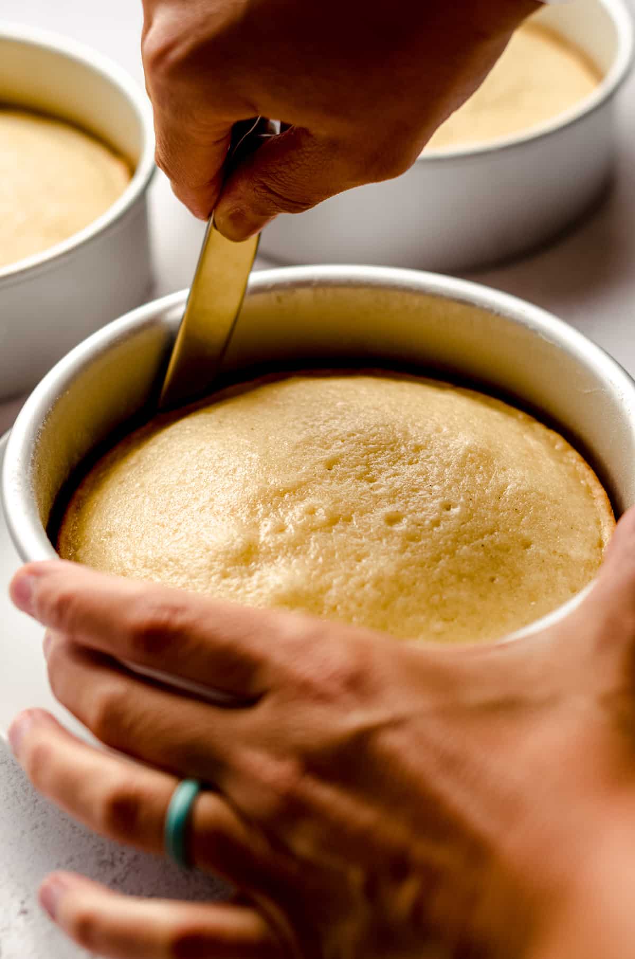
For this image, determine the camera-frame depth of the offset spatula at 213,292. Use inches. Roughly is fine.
20 in.
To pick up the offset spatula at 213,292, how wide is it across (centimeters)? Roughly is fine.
2 cm.
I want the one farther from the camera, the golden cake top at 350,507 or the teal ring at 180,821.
The golden cake top.
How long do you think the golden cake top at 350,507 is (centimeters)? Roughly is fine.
17 cm.
